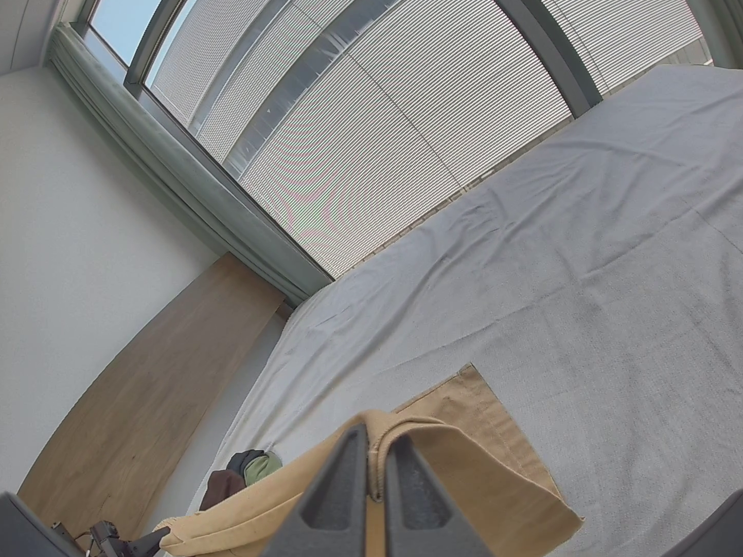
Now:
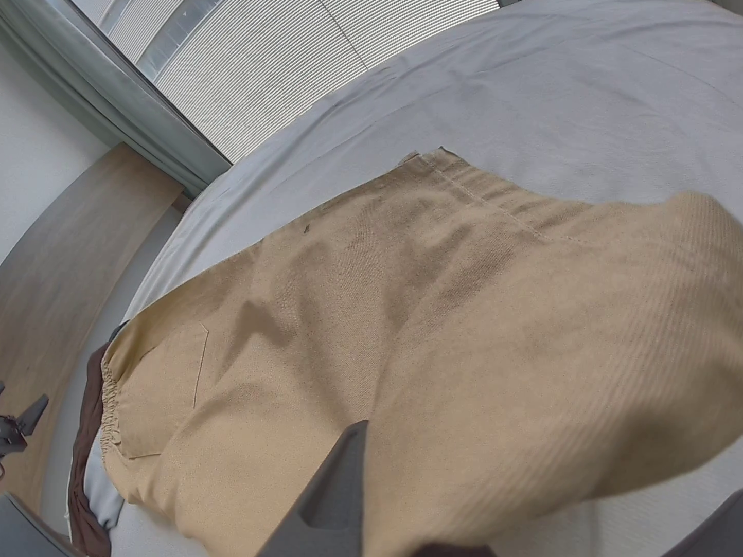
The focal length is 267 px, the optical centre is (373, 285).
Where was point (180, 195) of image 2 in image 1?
[282, 303]
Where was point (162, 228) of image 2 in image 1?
[266, 335]
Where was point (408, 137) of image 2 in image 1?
[535, 361]
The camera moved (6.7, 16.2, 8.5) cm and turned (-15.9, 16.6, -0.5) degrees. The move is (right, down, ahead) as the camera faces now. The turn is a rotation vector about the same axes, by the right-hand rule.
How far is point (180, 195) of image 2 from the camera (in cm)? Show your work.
In image 1: (282, 303)
Lens distortion: too large to triangulate
Depth ≈ 107.0 cm
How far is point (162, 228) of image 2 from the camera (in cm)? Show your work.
In image 1: (266, 335)
Lens distortion: too large to triangulate
Depth ≈ 96.5 cm
